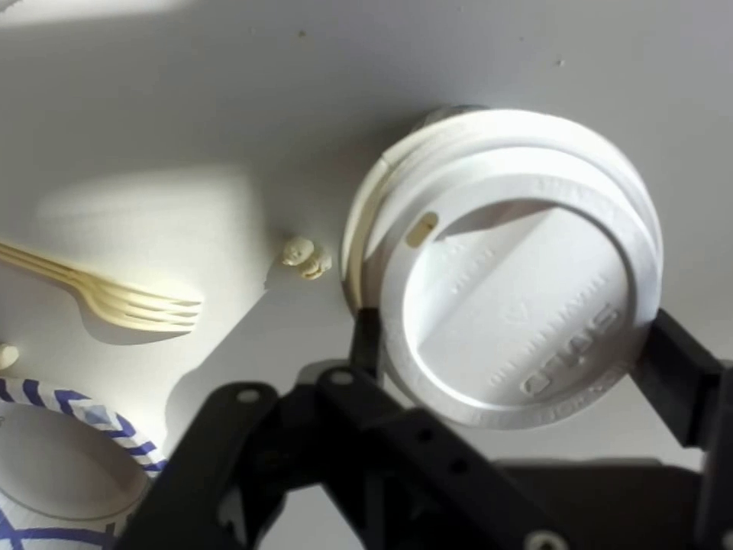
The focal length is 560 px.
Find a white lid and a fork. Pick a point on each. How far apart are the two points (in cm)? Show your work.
White lid: at (522, 297), depth ≈ 15.0 cm
Fork: at (117, 297), depth ≈ 28.1 cm
Offset across the image ≈ 17.6 cm
Depth offset = 28.1 - 15.0 = 13.1 cm
Straight-line distance = √(offset across the image² + depth offset²) = √(17.6² + 13.1²) = 21.9 cm
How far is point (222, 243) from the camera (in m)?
0.281
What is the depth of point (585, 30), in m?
0.241
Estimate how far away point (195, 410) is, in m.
0.326
